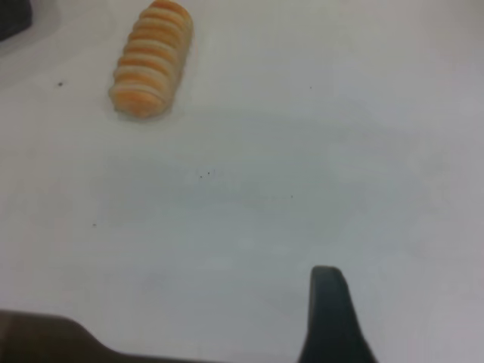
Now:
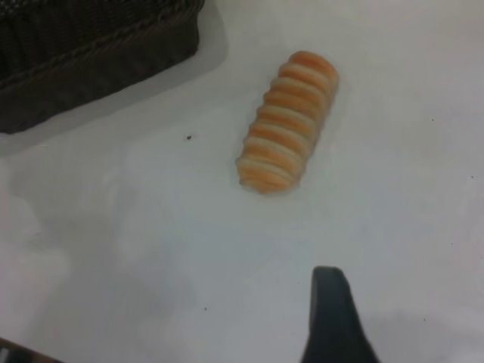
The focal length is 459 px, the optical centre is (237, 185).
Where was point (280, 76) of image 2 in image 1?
[141, 17]
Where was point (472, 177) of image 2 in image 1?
[310, 89]
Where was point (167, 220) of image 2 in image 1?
[45, 156]
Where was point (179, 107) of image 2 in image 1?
[47, 60]
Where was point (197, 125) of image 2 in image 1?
[67, 73]
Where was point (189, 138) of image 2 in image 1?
[60, 84]
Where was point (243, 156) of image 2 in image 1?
[115, 84]
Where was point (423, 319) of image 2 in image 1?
[291, 198]
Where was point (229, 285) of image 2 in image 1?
[116, 202]
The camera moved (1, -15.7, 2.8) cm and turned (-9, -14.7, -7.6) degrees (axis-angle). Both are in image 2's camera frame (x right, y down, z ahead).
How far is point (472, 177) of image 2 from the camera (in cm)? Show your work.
Same point in image 1: (310, 89)
Lens distortion: small
Without the rotation = (310, 89) rotated by (9, 14.7, 7.6) degrees = (465, 19)
Parallax in y = 19 - 177 = -158 px
Pixels from centre = 19 - 185 = -166 px
Depth = (focal length * move down - pixels from centre * move ahead) / parallax = (459 * (-15.7) - (-166) * 2.8) / (-158) = (-7206.3 - (-464.8)) / (-158) = -6741.5 / (-158) = 42.7 cm
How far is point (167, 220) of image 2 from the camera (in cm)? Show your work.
Same point in image 1: (45, 156)
Lens distortion: small
Without the rotation = (45, 156) rotated by (9, 14.7, 7.6) degrees = (179, 70)
Parallax in y = 70 - 220 = -150 px
Pixels from centre = 70 - 185 = -115 px
Depth = (focal length * move down - pixels from centre * move ahead) / parallax = (459 * (-15.7) - (-115) * 2.8) / (-150) = (-7206.3 - (-322)) / (-150) = -6884.3 / (-150) = 45.9 cm
